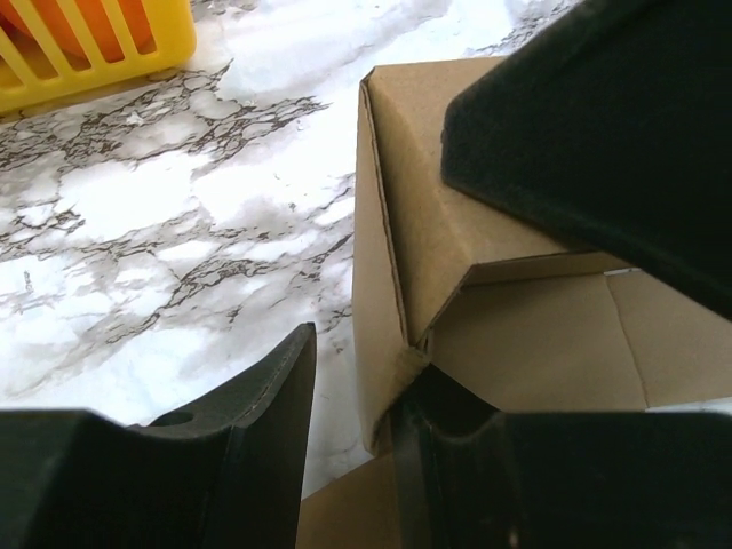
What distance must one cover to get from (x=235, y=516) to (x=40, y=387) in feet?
0.457

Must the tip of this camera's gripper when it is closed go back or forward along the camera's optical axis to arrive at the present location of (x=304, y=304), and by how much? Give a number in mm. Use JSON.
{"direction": "forward", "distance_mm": 30}

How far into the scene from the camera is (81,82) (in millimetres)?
200

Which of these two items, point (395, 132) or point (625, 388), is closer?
point (395, 132)

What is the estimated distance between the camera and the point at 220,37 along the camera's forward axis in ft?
0.774

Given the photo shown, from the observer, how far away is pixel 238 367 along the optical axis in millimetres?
169

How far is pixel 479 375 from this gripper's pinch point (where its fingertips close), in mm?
52

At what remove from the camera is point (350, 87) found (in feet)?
0.742

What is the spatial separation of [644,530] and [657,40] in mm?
40

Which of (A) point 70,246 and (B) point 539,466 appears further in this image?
(A) point 70,246

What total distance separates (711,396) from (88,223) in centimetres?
26.0

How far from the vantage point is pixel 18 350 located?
0.167 meters

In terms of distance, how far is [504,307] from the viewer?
176mm

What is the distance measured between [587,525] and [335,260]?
163 mm

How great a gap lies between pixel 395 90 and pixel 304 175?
0.408 ft

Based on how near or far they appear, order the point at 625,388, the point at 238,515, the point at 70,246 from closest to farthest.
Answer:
the point at 238,515 → the point at 625,388 → the point at 70,246

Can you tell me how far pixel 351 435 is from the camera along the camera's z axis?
0.530 ft

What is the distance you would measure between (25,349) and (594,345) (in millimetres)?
215

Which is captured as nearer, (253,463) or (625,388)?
(253,463)

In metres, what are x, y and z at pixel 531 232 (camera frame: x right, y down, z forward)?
(0.022, -0.006, 0.061)

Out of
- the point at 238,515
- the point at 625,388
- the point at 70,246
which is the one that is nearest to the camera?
the point at 238,515

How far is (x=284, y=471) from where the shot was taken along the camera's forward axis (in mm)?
98

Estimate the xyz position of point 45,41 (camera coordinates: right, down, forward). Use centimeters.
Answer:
(-12.9, -9.5, 17.6)

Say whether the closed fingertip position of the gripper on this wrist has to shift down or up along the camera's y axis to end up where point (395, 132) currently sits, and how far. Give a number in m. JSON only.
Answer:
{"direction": "up", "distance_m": 0.046}

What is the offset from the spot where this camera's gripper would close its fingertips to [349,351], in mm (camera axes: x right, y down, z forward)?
(-1, 9, 24)

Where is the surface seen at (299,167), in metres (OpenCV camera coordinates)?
(-0.032, -0.052, 0.205)

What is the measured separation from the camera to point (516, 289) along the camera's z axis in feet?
0.590
